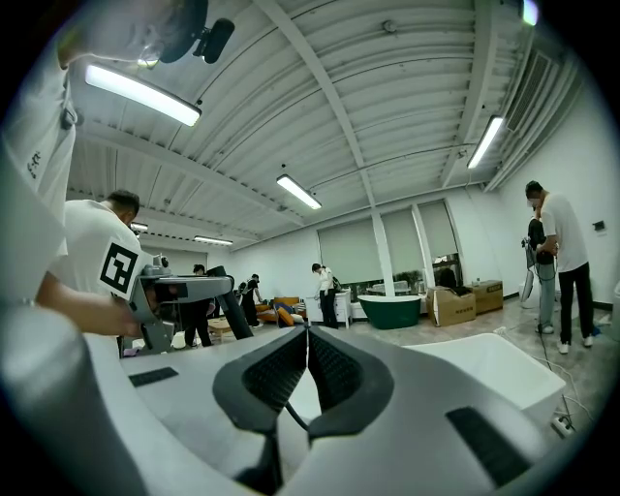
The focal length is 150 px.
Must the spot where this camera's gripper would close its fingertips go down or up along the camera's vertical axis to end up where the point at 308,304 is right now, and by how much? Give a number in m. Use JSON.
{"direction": "down", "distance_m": 1.183}

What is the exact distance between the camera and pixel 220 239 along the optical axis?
3765 millimetres

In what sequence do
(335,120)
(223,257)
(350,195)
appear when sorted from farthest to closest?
(223,257)
(350,195)
(335,120)

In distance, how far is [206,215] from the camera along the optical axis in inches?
116.54

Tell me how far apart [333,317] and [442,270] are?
8.548 feet

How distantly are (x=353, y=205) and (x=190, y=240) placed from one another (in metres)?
5.212

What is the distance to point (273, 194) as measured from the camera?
2.689 metres

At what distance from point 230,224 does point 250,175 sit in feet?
6.725

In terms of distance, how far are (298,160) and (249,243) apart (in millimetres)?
3845

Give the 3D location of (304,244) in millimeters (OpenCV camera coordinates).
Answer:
(-153, -245, 4128)

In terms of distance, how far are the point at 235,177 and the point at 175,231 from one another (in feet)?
9.788

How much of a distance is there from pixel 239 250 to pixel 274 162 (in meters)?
4.323

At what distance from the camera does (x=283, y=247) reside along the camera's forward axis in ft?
14.611

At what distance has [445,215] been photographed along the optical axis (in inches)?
102.49

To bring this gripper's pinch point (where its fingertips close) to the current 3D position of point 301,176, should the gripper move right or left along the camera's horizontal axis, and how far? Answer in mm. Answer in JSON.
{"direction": "left", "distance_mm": 134}

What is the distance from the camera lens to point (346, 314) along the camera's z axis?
9.563ft

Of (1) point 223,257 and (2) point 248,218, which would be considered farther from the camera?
(1) point 223,257

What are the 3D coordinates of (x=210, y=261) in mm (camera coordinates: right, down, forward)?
(-3595, 281, 4717)

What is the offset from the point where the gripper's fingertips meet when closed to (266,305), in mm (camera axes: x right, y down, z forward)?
(-1233, 1453, 3888)

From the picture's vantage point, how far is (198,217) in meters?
2.948

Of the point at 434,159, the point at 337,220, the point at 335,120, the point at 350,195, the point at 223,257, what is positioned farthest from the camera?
the point at 223,257

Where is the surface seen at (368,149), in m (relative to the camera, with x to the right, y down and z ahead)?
(0.854, -1.515, 1.797)

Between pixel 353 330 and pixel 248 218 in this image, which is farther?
pixel 248 218

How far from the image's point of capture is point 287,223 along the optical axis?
4.197 metres

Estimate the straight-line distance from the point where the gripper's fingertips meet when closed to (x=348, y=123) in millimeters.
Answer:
1884

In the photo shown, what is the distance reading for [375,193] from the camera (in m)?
3.021

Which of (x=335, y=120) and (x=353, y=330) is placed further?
(x=353, y=330)
